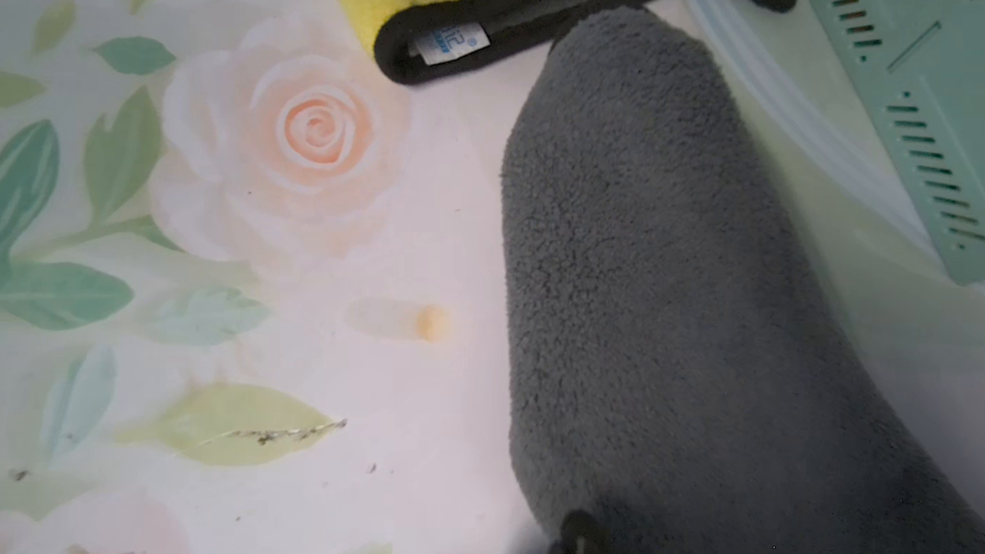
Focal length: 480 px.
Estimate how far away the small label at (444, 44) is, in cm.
18.6
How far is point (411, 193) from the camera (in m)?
0.180
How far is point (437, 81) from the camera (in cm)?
19.0
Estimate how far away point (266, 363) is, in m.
0.164
